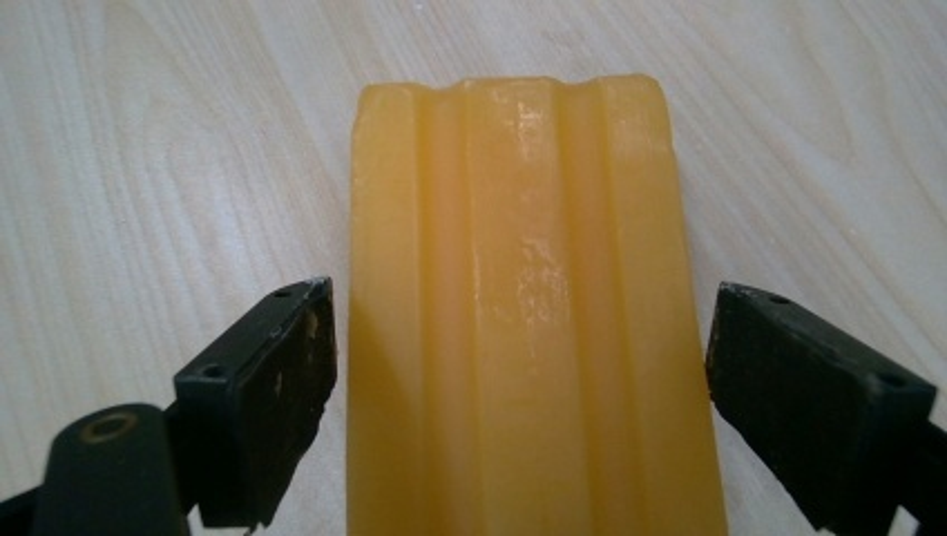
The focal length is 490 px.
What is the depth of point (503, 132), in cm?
10.8
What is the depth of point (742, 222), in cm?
13.5
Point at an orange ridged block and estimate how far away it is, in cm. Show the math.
Pixel: (525, 313)
Edges: (349, 305), (693, 305)
Size in the image = 693 - 349 = 344 px
Actual size: about 6.8 cm
Distance = focal length * actual size / size in the image = 490 * 6.8 / 344 = 9.7 cm
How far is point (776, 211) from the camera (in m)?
0.135
